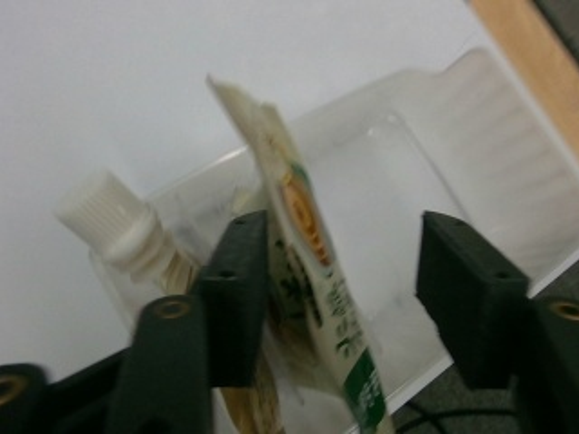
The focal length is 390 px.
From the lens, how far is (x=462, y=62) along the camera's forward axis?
0.232m

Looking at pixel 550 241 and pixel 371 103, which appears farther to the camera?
pixel 371 103

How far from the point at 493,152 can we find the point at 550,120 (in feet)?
0.515

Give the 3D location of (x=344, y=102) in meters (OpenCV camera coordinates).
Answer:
(0.043, -0.088, 0.299)

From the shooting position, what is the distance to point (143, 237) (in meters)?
0.100

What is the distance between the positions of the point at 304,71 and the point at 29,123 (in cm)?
19.1

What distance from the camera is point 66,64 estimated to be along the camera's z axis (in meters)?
0.274

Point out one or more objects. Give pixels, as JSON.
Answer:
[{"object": "upright sachet", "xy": [306, 245]}, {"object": "clear tub", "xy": [507, 170]}]

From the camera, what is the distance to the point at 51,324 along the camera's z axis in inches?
9.38

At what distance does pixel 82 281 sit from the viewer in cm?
24.6

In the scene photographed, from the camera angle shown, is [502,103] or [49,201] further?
[49,201]

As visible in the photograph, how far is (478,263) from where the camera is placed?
2.93 inches

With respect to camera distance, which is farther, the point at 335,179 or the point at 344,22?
the point at 344,22

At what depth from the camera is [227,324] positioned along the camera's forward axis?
0.244 feet

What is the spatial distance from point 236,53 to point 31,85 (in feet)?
0.454

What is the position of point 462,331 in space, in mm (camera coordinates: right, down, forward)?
(35, 23, 77)

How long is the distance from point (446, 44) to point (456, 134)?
0.108 metres

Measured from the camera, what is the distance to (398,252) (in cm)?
28.0
